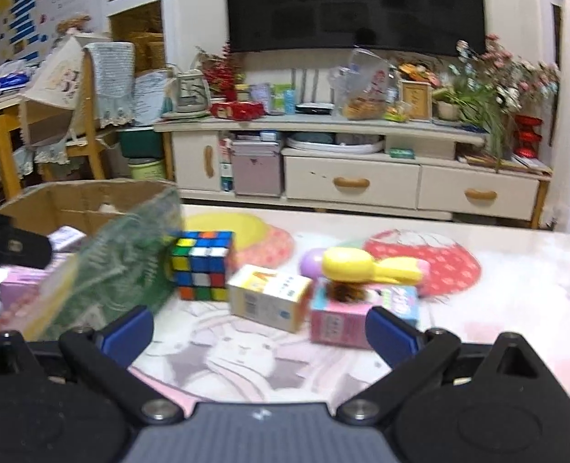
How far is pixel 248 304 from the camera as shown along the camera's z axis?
27.5 cm

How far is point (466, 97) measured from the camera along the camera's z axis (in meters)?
1.179

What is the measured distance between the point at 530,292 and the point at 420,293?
0.438 ft

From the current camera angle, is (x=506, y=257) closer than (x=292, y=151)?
Yes

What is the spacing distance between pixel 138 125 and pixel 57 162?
0.461m

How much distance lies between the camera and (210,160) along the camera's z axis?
4.608 ft

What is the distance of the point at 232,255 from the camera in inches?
12.51

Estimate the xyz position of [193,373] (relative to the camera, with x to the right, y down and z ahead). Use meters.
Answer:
(-0.067, 0.107, 0.233)

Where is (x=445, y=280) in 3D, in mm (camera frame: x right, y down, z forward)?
(168, 51, 325)

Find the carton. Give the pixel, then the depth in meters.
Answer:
[268, 298], 0.263 meters

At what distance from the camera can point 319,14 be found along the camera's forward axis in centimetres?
124.5

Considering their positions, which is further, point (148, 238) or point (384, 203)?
point (384, 203)

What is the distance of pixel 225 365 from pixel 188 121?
4.344 feet

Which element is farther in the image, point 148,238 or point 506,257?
point 506,257

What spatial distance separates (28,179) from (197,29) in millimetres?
1205

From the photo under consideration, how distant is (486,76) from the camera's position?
44.76 inches

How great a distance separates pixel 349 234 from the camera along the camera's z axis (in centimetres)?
42.1

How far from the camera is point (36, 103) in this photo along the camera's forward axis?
3.770 ft
